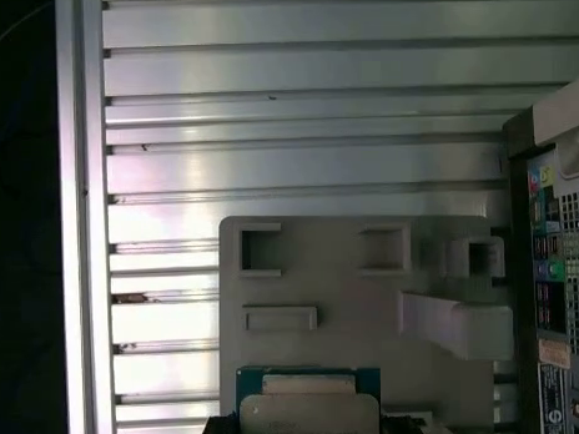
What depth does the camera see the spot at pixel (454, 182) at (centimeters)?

40.8cm

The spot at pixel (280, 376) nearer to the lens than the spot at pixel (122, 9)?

yep

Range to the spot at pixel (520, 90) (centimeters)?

41.8cm

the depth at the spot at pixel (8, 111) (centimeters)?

120.9cm

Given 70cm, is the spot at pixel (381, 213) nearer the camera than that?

yep

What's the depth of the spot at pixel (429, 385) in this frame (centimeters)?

38.5cm

